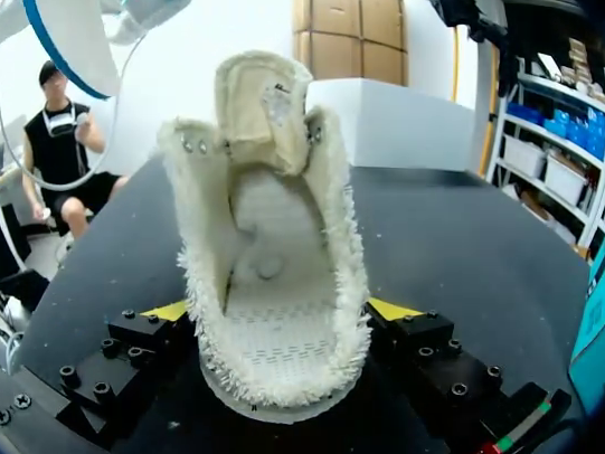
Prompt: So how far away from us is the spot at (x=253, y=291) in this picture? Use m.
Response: 0.119 metres

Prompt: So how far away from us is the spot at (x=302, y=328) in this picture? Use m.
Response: 0.098 metres

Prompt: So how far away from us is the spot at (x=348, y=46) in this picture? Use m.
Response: 1.142 metres

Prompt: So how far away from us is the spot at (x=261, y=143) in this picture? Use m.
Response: 0.154 metres

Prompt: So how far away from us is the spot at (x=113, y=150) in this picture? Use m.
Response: 1.197 metres

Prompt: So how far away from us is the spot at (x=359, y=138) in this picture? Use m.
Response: 0.344 metres

